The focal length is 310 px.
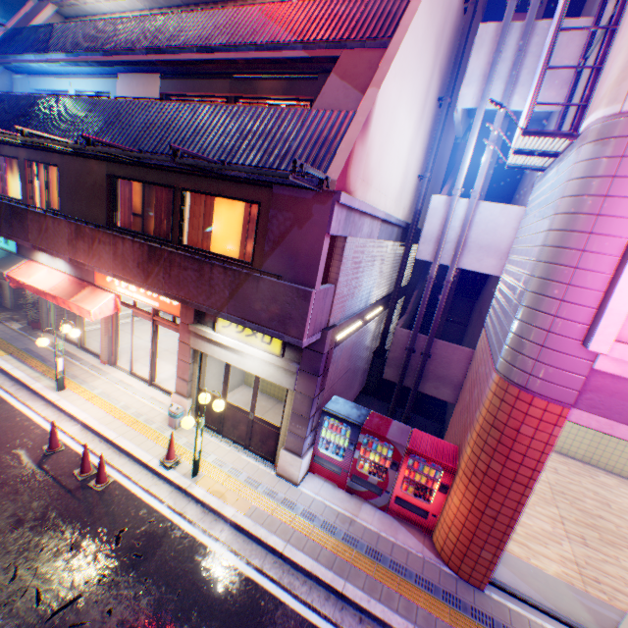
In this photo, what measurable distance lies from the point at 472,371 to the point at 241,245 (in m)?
7.65

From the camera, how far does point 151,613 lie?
5.42m

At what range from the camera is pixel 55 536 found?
6293 mm

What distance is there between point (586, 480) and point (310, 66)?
51.3 feet

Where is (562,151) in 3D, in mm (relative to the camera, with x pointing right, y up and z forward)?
(5230, 3414, 6602)

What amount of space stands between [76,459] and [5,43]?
1699 cm

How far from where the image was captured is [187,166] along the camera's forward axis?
5.79m

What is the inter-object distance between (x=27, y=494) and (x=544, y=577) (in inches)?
465

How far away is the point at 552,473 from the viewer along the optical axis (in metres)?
10.9

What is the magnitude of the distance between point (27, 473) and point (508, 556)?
1163 cm

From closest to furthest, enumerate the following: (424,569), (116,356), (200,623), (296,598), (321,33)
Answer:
1. (200,623)
2. (296,598)
3. (424,569)
4. (321,33)
5. (116,356)

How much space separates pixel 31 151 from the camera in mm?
11430

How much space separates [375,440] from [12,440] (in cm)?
952

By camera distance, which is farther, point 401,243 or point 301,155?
point 401,243

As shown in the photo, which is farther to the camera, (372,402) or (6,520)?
(372,402)

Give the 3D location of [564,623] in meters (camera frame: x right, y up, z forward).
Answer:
(5.02, -6.20, 6.29)

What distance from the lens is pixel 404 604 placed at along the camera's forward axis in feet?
20.0

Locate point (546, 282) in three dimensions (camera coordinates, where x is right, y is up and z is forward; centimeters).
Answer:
(404, 55, 546)

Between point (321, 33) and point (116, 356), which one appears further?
point (116, 356)

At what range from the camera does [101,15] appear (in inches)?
551

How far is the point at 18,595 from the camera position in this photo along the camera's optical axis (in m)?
5.33

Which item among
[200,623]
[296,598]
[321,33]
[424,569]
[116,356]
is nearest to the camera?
[200,623]

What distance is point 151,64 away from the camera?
9.46 m
